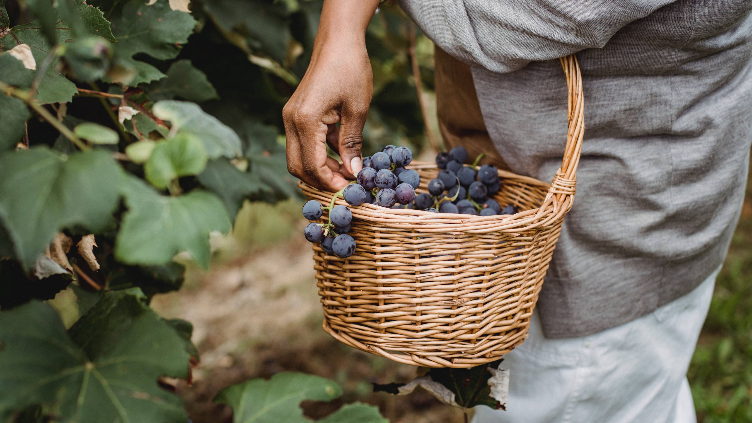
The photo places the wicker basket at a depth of 64 cm.
